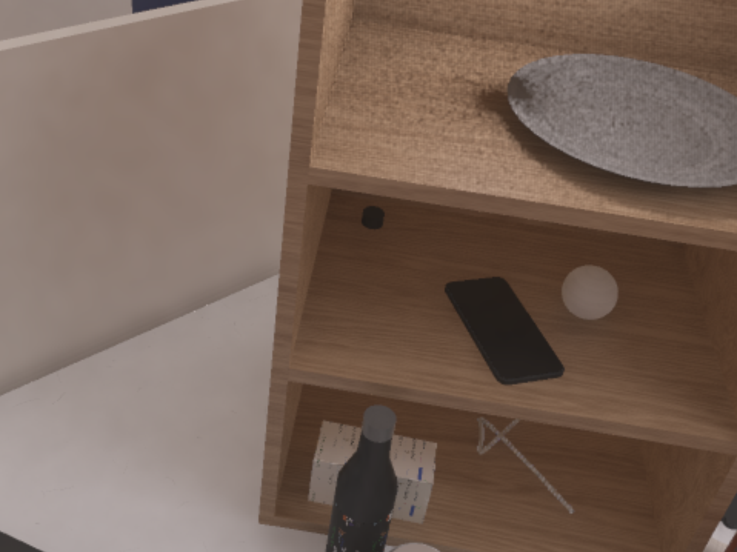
I want to know how far the spot at pixel (226,202) is from the camera. Round it. Say it as you would aloud.
Answer: one hundred nineteen centimetres
I want to know how far the plate at (643,120) is from the camera. Round it. Say it as you would aloud.
Answer: eighty-four centimetres
I want to know how far the spot at pixel (488,76) is from the camera. Round it. Say it as you would aloud.
Answer: eighty-eight centimetres
I want to know how far the spot at pixel (573,234) is from the camera. Round it. Say it as you would aloud.
Answer: one hundred nine centimetres
I want to know how far the spot at pixel (231,83) is from the camera. Round it. Say it as you would aloud.
Answer: one hundred eight centimetres
I want to know how far the spot at pixel (345,434) is from the camera. Round it. Say it as you would aloud.
Answer: one hundred centimetres
